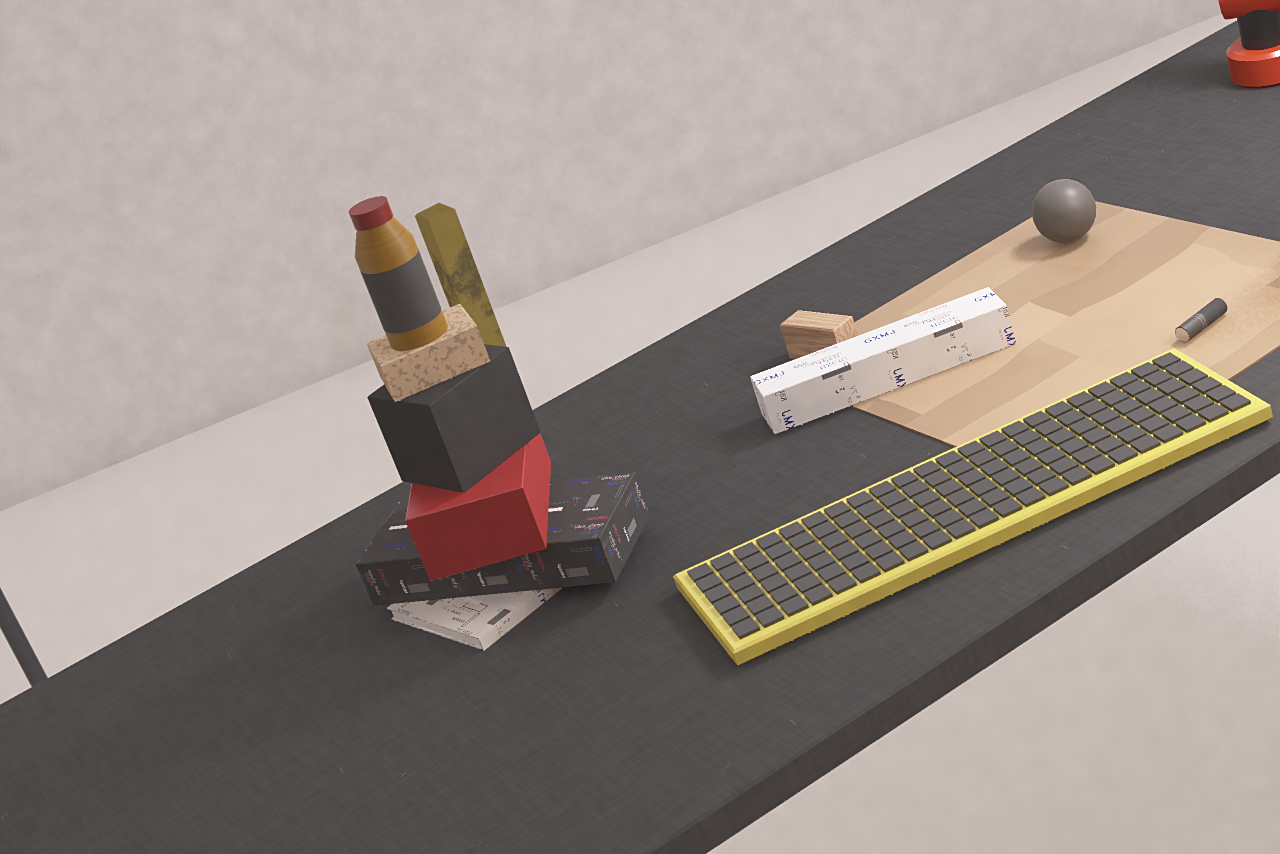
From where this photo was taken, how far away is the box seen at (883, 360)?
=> 1.74 m
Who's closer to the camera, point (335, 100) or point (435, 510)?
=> point (435, 510)
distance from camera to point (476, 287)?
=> 3.96 m
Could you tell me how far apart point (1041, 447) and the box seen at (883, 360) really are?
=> 0.21 m
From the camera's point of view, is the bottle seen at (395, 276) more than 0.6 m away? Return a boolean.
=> true
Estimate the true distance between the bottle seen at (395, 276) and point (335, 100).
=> 2.95 m
